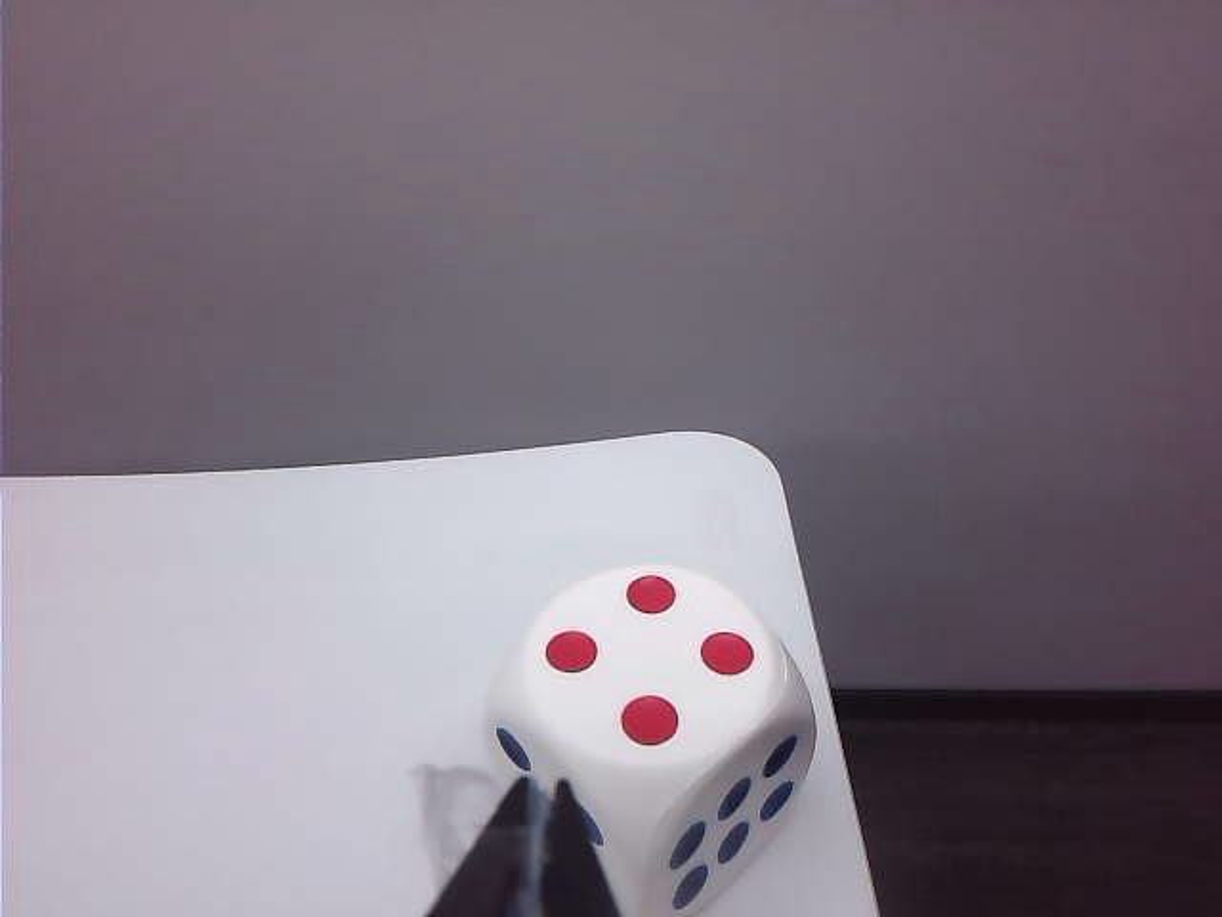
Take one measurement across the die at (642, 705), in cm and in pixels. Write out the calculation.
Actual size: about 11.1 cm
Endpoints: (555, 598), (761, 850)
Apparent size = sqrt((761 - 555)^2 + (850 - 598)^2) = 325 px
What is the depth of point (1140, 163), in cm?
70.1
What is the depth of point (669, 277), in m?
0.770
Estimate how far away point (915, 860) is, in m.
1.012
